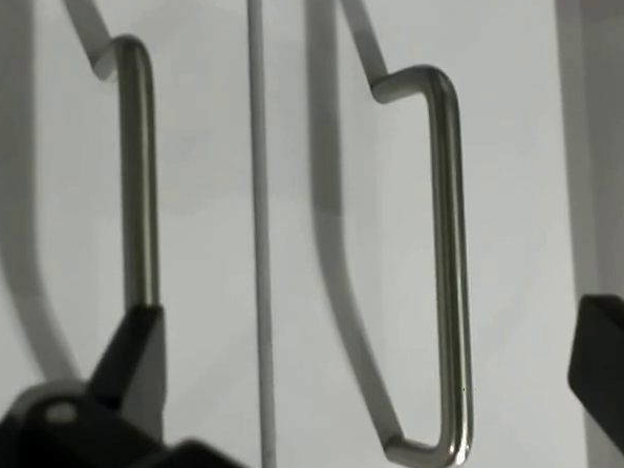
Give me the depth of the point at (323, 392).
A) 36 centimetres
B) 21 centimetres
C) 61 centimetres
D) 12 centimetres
B)
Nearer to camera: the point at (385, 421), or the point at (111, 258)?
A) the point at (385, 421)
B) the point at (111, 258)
B)
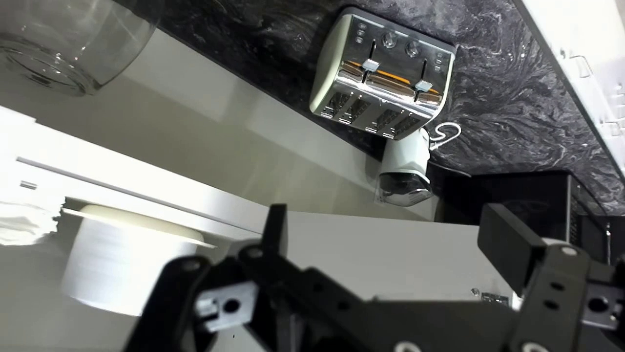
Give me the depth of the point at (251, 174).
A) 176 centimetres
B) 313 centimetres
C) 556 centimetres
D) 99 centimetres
D)
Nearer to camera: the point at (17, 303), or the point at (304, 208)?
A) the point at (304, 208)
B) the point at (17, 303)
B)
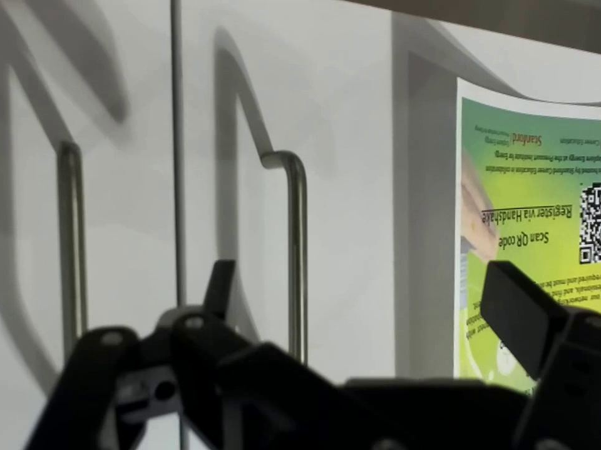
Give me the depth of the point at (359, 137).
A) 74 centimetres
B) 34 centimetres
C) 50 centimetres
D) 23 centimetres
D)
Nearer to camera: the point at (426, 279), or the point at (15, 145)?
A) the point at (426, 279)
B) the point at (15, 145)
B)
